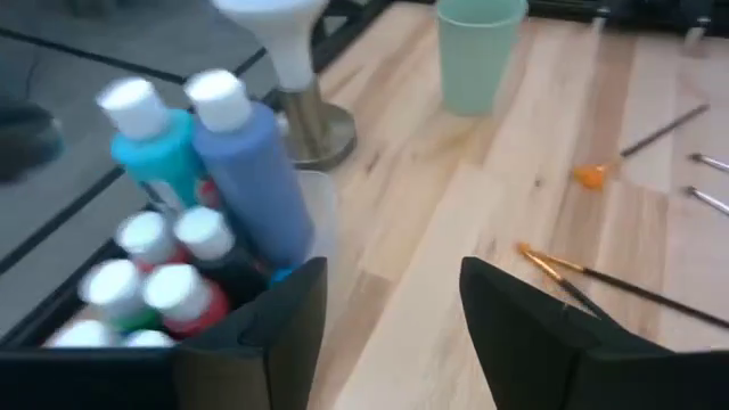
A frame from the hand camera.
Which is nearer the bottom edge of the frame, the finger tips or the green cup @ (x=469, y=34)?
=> The finger tips are closer to the bottom edge than the green cup @ (x=469, y=34).
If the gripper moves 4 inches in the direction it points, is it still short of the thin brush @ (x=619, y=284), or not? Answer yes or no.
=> yes
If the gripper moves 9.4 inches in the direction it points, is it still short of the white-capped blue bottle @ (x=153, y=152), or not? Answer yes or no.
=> no
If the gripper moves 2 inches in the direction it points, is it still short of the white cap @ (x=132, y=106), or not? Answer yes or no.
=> yes
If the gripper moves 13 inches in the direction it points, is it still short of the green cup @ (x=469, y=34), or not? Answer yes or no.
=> no
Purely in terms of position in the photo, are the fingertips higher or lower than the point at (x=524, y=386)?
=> In the photo, the fingertips appear higher than the point at (x=524, y=386).
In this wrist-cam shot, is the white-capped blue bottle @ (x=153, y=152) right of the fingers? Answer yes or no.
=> no
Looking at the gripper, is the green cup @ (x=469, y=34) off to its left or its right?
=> Confirmed: right.
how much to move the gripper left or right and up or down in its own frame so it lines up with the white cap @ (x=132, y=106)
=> It's 5.2 inches to the left and 1.6 inches up.
